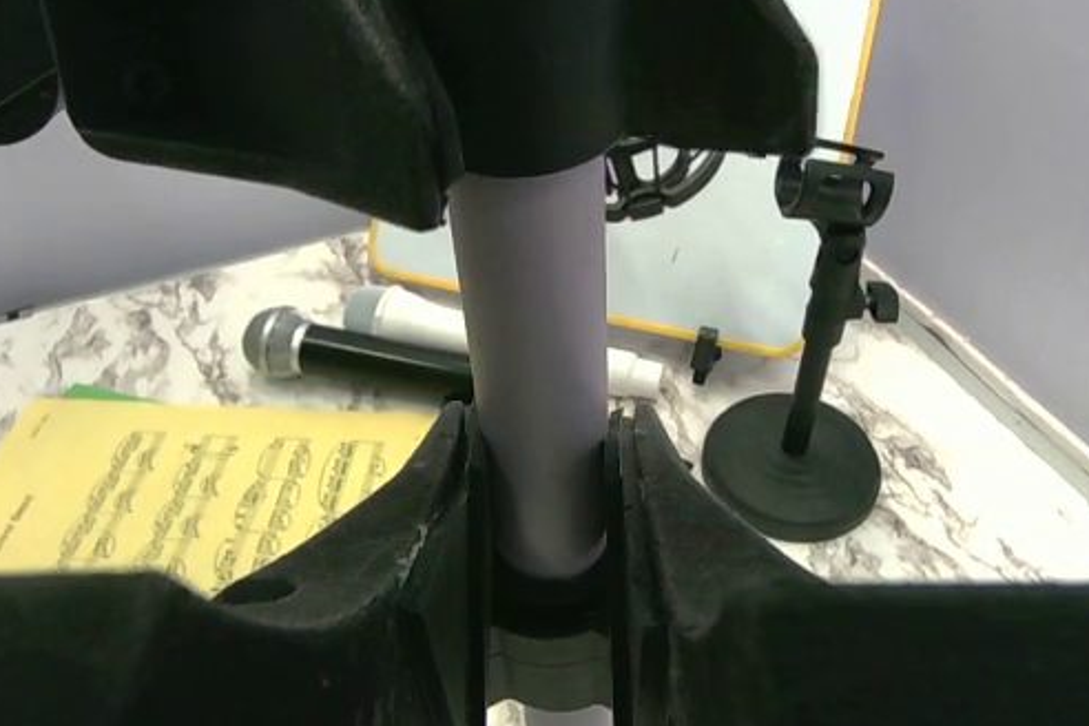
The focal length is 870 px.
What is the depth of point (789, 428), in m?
0.54
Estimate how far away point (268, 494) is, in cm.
54.1
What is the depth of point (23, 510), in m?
0.53
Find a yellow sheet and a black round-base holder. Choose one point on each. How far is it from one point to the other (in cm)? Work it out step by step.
Yellow sheet: at (198, 494), depth ≈ 54.1 cm
Black round-base holder: at (813, 496), depth ≈ 52.3 cm
Difference across the image ≈ 38.1 cm
Depth difference = 54.1 − 52.3 = 1.8 cm
Total distance = √(difference across the image² + depth difference²) = √(38.1² + 1.8²) = 38.1 cm
